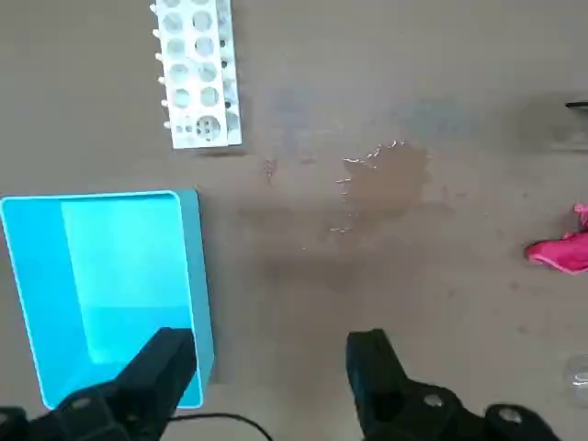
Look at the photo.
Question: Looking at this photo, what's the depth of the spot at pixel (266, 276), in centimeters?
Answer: ~57.6 cm

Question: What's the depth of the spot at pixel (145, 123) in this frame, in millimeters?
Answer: ~529 mm

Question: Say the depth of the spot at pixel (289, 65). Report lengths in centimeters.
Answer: ~50.4 cm

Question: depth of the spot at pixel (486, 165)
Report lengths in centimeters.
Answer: ~52.6 cm

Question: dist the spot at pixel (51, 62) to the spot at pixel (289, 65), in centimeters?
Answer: ~34.7 cm

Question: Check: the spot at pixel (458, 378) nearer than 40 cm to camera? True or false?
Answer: false

